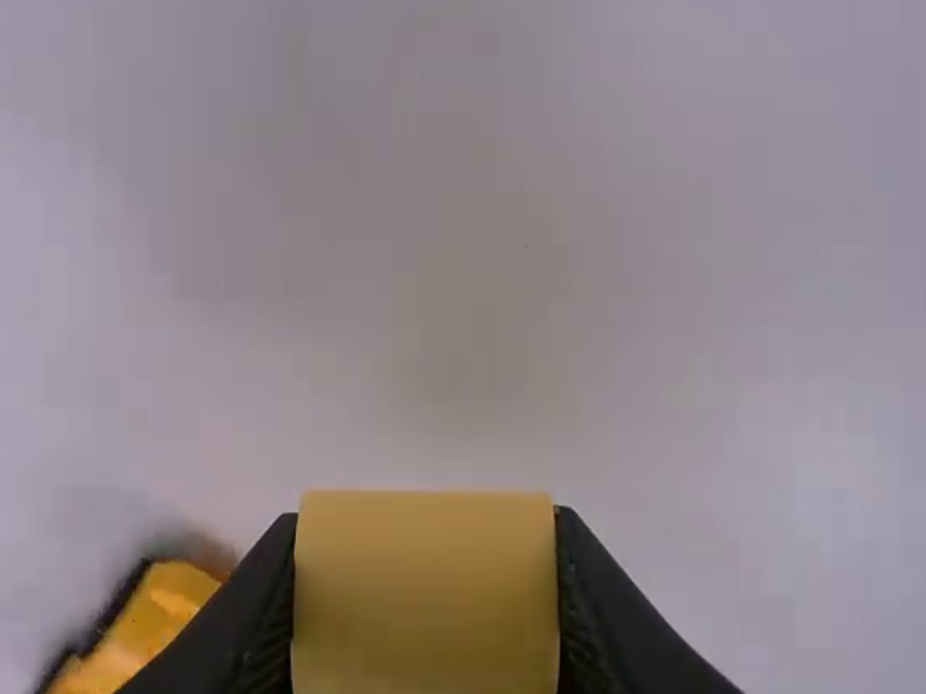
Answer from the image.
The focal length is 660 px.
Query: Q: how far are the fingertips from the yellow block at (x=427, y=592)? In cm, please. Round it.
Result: 2
